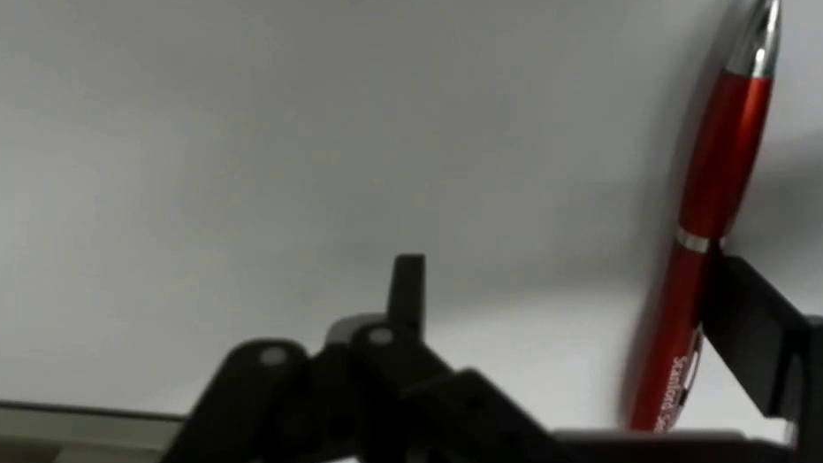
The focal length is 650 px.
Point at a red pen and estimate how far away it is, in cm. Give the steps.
Pixel: (732, 127)
Opposite edges: (682, 205), (732, 219)
Size in pixels = sqrt((732 - 682)^2 + (219 - 205)^2) = 52 px
Real size: about 1.2 cm
Distance from the camera = focal length * real size / size in pixels = 650 * 1.2 / 52 = 15.0 cm
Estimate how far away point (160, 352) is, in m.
0.211
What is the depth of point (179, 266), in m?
0.191
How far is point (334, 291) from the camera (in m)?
0.189
